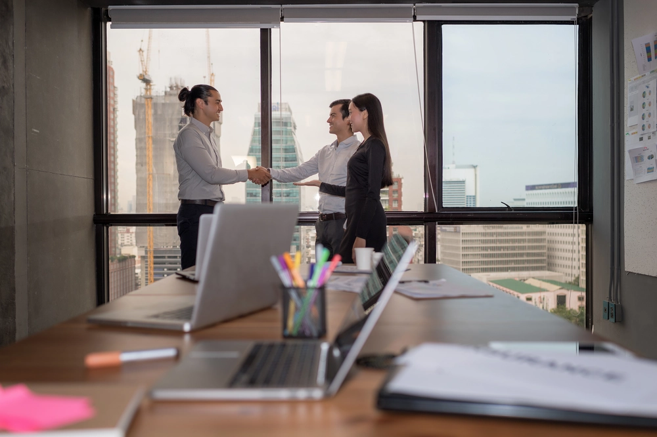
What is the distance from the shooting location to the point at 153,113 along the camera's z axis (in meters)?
3.79

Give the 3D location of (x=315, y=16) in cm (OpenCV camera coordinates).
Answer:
(-9, -137, 368)

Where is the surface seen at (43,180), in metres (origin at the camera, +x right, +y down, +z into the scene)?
(-1.64, -0.22, 3.13)

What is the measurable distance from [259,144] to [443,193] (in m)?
1.34

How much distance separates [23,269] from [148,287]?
176cm

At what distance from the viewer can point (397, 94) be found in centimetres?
380

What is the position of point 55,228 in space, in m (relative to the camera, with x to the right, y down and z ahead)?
(-1.64, 0.06, 3.27)

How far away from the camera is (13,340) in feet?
9.49

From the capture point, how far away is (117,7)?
3.67 meters

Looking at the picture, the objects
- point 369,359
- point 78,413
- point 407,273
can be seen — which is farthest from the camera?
point 407,273

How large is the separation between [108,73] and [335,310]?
128 inches

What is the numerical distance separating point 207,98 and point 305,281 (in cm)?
273

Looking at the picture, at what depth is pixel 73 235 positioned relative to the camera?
137 inches

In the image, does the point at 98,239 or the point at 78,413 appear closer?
the point at 78,413

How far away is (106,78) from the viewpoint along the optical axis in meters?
3.82

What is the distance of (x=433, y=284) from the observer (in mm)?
1576

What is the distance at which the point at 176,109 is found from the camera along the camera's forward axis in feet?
12.4

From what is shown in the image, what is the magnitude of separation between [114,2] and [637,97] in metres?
3.28

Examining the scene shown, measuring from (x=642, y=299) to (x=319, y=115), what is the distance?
7.54ft

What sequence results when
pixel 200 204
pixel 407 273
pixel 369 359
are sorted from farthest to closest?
1. pixel 200 204
2. pixel 407 273
3. pixel 369 359

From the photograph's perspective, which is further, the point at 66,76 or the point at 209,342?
the point at 66,76

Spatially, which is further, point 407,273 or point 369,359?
point 407,273

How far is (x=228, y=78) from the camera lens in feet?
12.4
